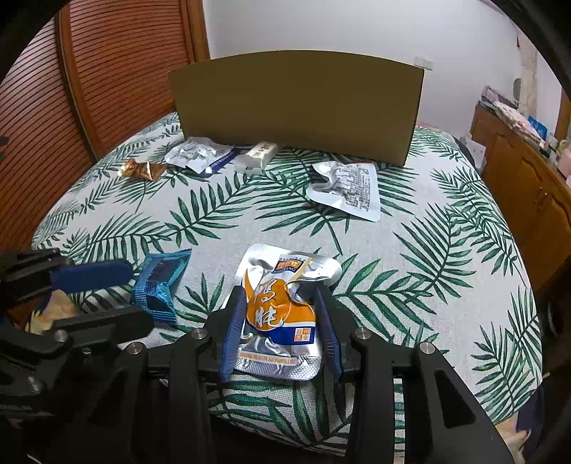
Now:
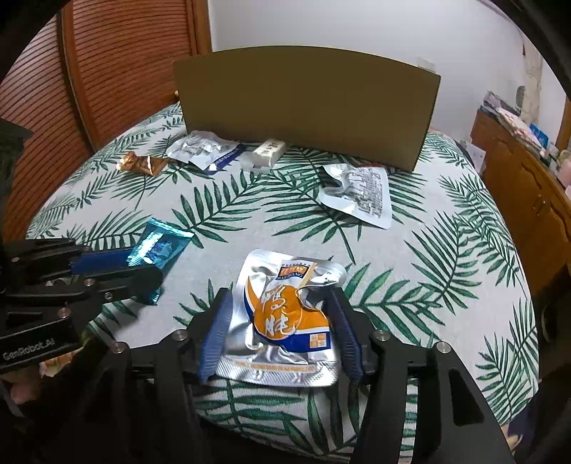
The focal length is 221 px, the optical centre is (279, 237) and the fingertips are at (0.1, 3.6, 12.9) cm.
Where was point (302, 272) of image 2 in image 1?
[296, 266]
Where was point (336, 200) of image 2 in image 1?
[324, 195]
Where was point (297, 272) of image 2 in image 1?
[291, 266]
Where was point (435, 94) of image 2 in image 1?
[420, 88]
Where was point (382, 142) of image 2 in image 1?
[372, 139]
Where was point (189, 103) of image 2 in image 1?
[186, 111]
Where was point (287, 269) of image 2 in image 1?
[284, 263]
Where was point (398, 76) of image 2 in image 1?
[383, 73]
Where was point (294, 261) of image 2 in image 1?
[291, 256]
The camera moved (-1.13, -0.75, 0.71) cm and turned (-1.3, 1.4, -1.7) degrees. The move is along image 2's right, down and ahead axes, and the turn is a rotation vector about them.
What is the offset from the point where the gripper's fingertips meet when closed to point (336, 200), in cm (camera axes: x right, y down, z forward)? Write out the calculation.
Match in image 1: (324, 195)
Lens distortion: too large to triangulate
Estimated depth ≈ 16.0 cm
Right of the camera ≈ 4.3 cm
Down from the camera ≈ -2.8 cm
From the fingertips = (right, down, depth) - fingertips = (4.3, -2.8, 16.0) - (0.1, 3.6, 12.9) = (4.2, -6.4, 3.1) cm
If I closed now, would that point be between the fingertips? no
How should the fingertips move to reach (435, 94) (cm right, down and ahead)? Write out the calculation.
Match in image 1: (420, 88)
Lens distortion: too large to triangulate
Estimated depth ≈ 13.3 cm
Right of the camera ≈ 14.6 cm
Down from the camera ≈ -13.3 cm
From the fingertips = (right, down, depth) - fingertips = (14.6, -13.3, 13.3) - (0.1, 3.6, 12.9) = (14.5, -16.9, 0.4) cm
If I closed now, would that point be between the fingertips? no
